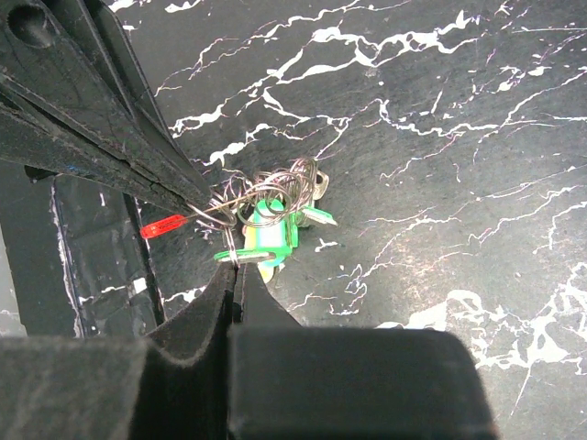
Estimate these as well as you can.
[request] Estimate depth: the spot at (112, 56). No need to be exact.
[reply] 14 cm
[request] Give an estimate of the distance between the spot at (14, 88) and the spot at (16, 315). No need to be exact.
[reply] 30 cm
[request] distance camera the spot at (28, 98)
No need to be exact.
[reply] 9 cm
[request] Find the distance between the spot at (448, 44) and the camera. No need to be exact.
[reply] 29 cm
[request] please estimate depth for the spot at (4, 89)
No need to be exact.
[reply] 9 cm
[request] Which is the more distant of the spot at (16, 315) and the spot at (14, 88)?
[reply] the spot at (16, 315)
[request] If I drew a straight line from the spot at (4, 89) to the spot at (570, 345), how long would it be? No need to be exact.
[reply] 31 cm
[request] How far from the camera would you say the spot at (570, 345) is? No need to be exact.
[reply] 26 cm
